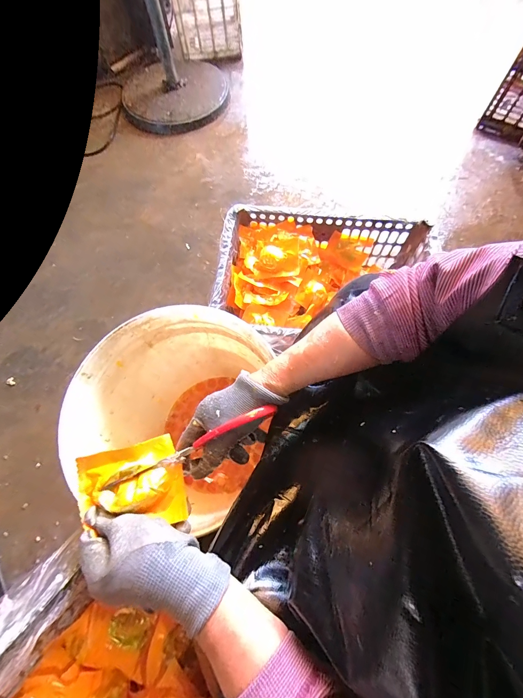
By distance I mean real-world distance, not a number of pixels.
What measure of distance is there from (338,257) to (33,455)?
90.7cm

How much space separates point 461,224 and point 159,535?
115.8cm

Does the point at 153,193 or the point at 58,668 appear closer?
the point at 58,668

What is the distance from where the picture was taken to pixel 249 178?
107.9 centimetres

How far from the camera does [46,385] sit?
82.4 cm

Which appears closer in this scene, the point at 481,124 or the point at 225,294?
the point at 225,294

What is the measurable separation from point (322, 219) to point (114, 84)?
4.533ft

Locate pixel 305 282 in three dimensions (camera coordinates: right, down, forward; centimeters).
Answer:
(9.7, -14.8, 66.7)

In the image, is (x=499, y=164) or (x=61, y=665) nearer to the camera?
(x=61, y=665)

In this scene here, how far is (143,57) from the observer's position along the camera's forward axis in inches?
54.15

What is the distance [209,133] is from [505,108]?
1.096 metres

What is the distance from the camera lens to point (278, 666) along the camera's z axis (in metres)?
0.216

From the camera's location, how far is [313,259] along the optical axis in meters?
0.695

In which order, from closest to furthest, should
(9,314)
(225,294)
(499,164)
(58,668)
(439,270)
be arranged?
(439,270), (58,668), (225,294), (9,314), (499,164)

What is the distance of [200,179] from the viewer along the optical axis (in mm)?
1118

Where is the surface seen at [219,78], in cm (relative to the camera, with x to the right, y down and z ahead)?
(-18.2, -116.5, 129.1)

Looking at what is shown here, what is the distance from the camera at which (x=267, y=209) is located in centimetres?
68.7

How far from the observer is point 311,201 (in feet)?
3.379

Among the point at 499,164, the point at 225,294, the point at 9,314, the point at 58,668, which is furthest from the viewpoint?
the point at 499,164

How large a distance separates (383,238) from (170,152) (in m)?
0.927

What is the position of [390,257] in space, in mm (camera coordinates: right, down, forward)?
(329, -234, 764)

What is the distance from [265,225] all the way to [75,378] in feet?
1.721

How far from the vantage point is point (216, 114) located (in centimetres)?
120.5
